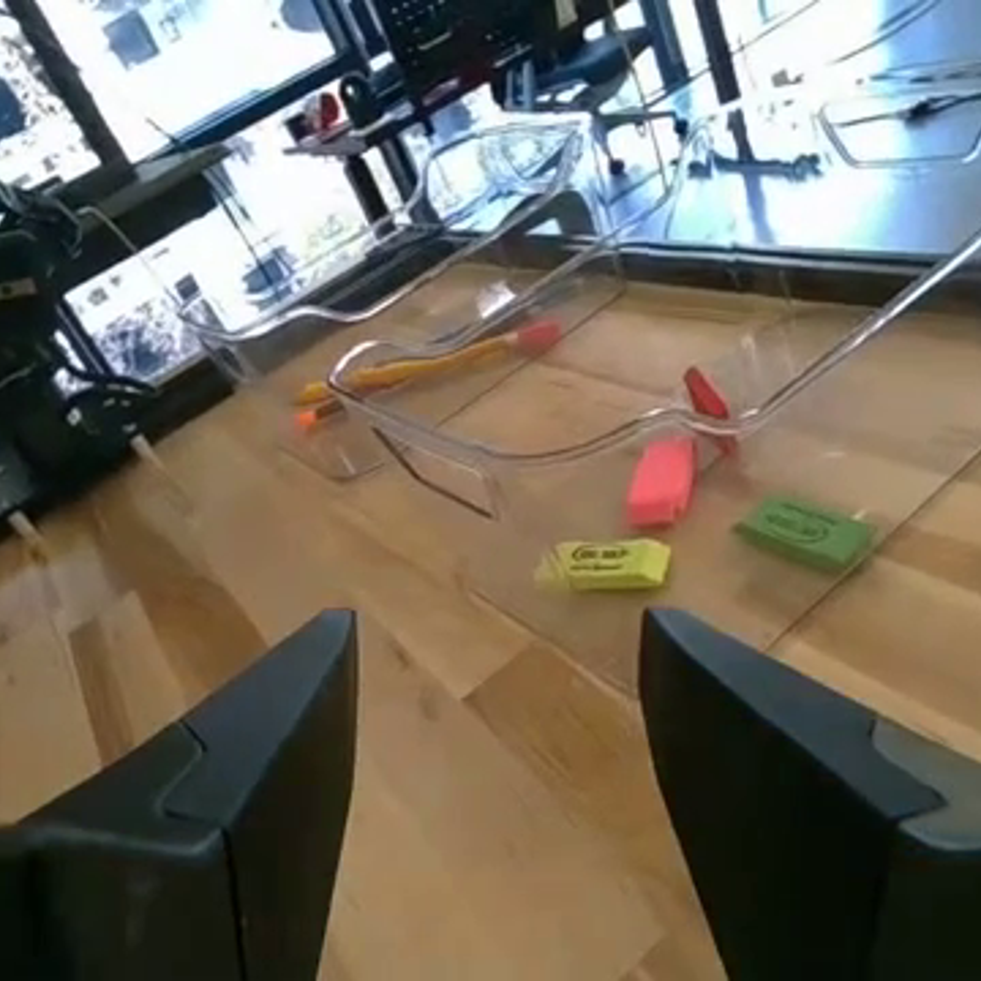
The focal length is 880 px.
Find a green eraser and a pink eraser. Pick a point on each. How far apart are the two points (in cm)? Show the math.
Green eraser: pixel (805, 532), depth ≈ 31.7 cm
Pink eraser: pixel (660, 491), depth ≈ 36.6 cm
Offset in the image plane ≈ 4.2 cm
Depth offset = 36.6 - 31.7 = 4.9 cm
Distance = √(offset in the image plane² + depth offset²) = √(4.2² + 4.9²) = 6.5 cm
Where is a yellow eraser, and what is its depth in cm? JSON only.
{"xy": [587, 568], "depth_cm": 34.2}
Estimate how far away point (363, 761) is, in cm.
31.8
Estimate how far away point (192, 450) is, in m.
0.657
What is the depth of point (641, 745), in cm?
27.3
